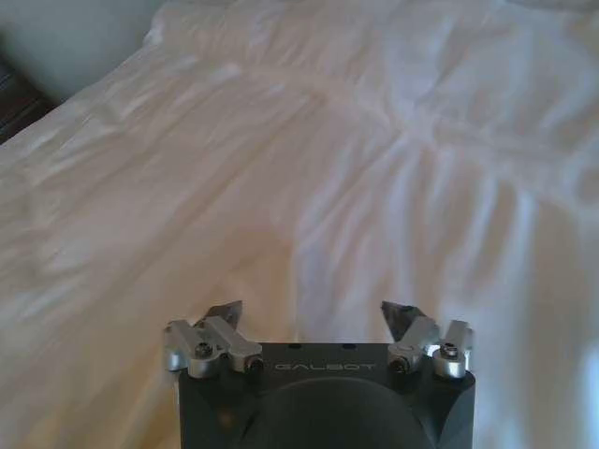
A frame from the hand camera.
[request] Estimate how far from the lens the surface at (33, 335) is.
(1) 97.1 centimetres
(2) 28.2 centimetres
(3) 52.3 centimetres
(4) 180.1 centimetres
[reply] 3
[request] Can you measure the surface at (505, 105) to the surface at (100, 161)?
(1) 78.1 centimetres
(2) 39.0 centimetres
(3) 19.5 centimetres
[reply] 1
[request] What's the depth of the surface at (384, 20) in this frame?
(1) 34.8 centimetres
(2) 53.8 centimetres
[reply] 2
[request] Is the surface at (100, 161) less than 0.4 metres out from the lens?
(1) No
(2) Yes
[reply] 1
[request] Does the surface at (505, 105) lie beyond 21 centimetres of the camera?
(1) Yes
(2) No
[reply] 1
